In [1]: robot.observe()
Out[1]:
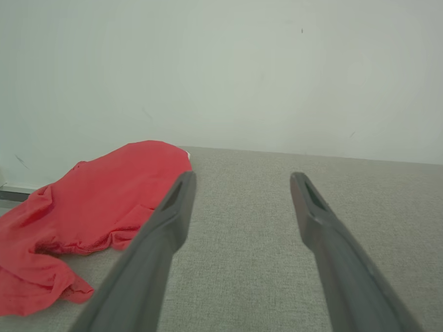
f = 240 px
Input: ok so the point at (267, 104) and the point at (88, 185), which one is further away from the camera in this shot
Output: Probably the point at (267, 104).
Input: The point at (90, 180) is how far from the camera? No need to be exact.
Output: Its depth is about 36 centimeters.
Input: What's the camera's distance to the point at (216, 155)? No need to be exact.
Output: About 47 centimeters.
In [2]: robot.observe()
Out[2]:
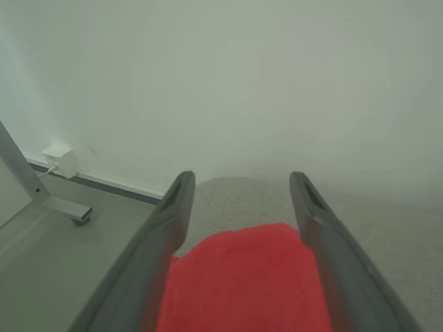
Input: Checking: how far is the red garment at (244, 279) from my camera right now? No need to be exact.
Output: It's about 20 centimeters away.
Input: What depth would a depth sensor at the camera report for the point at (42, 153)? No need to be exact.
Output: 79 centimeters or so.
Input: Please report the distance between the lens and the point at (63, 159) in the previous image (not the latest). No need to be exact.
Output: Estimated at 79 centimeters.
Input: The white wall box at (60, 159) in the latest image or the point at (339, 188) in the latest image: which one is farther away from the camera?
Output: It's the white wall box at (60, 159) in the latest image.
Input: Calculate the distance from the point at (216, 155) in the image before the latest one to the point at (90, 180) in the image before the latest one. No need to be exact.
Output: I get 22 centimeters.
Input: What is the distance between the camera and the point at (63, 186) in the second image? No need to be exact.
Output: I'd estimate 88 centimeters.
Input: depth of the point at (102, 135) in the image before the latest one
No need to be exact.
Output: That's 73 centimeters.
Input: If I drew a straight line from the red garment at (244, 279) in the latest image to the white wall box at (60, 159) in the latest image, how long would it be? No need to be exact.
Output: Just about 75 centimeters.
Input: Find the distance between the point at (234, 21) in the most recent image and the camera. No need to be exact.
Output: Estimated at 38 centimeters.
